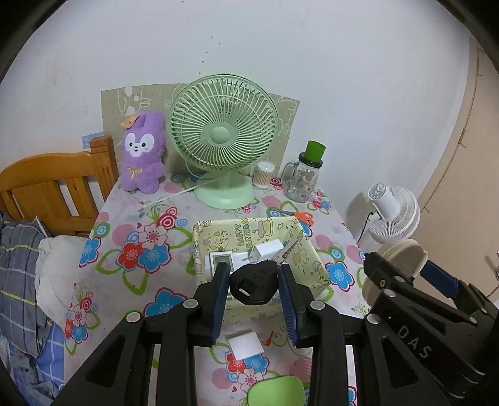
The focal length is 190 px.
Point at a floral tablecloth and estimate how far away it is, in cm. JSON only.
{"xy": [131, 237], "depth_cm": 36.7}
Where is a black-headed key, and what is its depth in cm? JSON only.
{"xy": [254, 286], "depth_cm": 11.3}
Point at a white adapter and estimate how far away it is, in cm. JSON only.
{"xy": [267, 250], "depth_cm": 35.3}
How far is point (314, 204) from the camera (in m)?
0.592
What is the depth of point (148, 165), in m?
0.438
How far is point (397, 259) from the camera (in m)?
0.123
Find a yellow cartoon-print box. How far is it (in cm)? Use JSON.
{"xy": [249, 228], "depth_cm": 35.0}
